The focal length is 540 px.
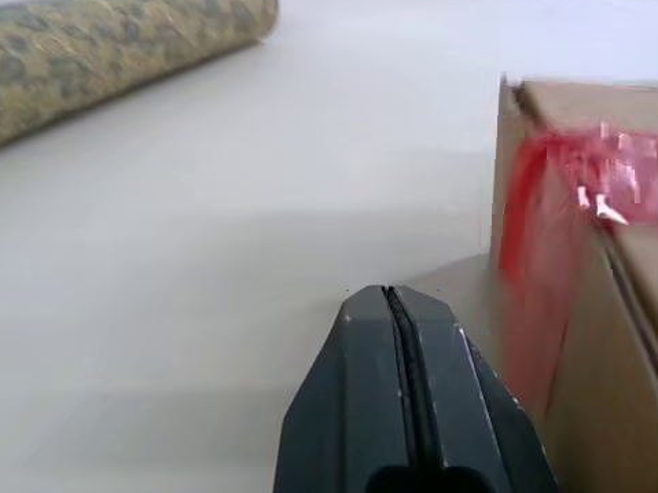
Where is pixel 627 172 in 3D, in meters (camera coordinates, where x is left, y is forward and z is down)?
(-0.045, 0.081, -0.011)

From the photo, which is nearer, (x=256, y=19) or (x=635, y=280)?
(x=635, y=280)

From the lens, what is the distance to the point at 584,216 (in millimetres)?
73

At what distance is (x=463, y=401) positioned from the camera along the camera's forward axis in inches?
2.42

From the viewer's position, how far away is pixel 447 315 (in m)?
0.076

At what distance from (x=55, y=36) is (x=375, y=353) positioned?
9.33 inches

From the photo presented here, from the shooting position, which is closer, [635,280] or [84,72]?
[635,280]

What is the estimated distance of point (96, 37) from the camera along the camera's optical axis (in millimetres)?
250

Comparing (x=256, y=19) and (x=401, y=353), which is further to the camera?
(x=256, y=19)

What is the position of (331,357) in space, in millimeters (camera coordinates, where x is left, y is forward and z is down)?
(0, 69, 14)

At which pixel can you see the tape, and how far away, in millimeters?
(651,195), 75 millimeters

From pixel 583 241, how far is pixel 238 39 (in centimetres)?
28.6

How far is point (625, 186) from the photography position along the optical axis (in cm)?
7.7

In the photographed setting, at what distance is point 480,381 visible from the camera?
0.066 m

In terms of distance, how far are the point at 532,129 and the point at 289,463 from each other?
0.263 feet

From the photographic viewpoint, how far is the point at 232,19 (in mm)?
307

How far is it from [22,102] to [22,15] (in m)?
0.048

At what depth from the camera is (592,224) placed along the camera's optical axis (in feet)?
0.230
